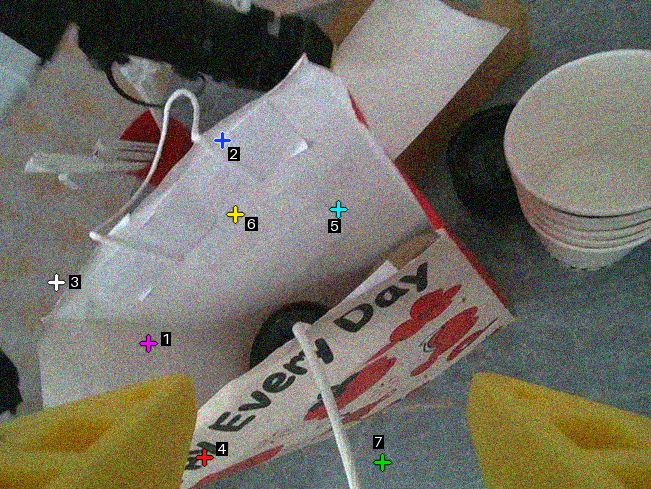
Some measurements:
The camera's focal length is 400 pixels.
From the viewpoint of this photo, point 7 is thirty-six centimetres away.
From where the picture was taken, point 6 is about twenty-five centimetres away.
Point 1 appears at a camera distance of twenty-seven centimetres.
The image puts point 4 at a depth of eighteen centimetres.
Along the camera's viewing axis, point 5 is twenty-nine centimetres out.
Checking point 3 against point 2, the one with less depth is point 2.
